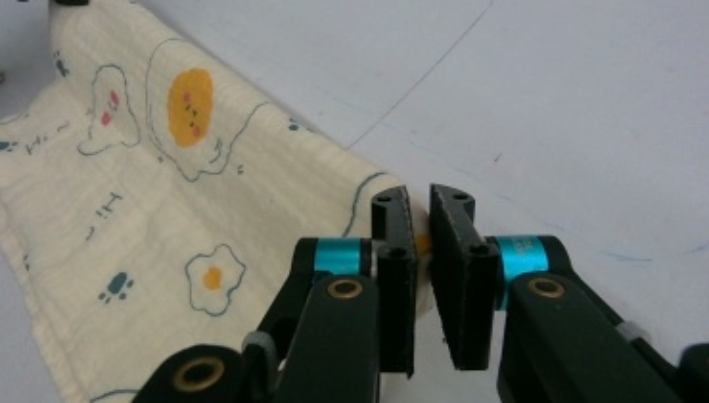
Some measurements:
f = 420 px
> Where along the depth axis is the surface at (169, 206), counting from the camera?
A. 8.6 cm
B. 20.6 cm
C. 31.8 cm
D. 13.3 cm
B
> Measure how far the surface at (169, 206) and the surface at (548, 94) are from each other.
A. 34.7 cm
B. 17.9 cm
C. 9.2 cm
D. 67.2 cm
B
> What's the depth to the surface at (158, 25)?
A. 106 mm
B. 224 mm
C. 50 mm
B
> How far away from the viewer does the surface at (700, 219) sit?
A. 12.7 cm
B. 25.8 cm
A
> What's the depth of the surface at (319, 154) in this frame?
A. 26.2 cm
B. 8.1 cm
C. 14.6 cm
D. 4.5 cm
C
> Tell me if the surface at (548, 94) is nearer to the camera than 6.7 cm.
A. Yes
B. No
B
